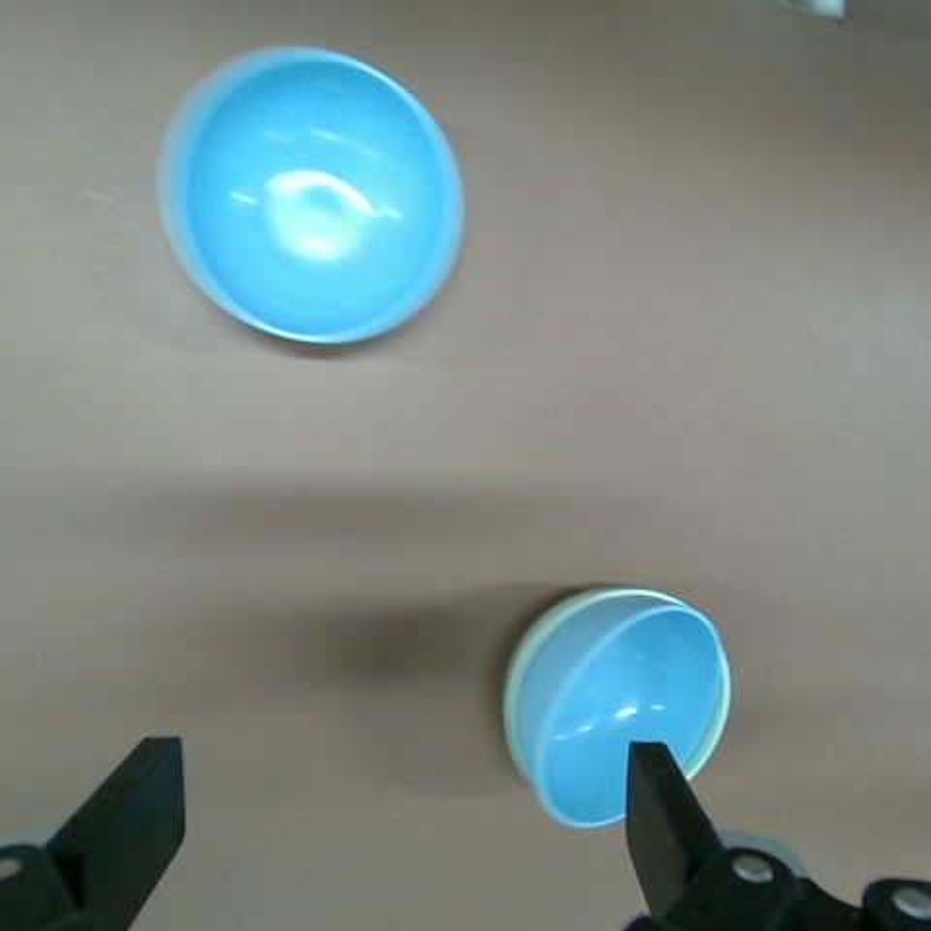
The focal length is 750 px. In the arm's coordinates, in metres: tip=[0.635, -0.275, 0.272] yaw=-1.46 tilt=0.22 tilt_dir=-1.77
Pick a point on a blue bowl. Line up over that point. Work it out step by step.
Blue bowl: at (309, 185)
Where the gripper would land: (336, 513)
Error right in the picture ≈ -0.006 m
Error up in the picture ≈ 0.177 m
Picture right, in the arm's axes = (cos(yaw), sin(yaw)) = (cos(-1.46), sin(-1.46)) = (0.111, -0.994)
Picture up, in the arm's axes = (-sin(yaw), cos(yaw)) = (0.994, 0.111)
Move = error right × picture right + error up × picture up = -0.006 × (0.111, -0.994) + 0.177 × (0.994, 0.111) = (0.175, 0.026) m
Goal = tip + move = (0.635, -0.275) + (0.175, 0.026) = (0.810, -0.249) m
Distance to move = √(0.175² + 0.026²) = 0.177 m
Lined up already (within 0.02 m)? 0.177 ≥ 0.02, so no
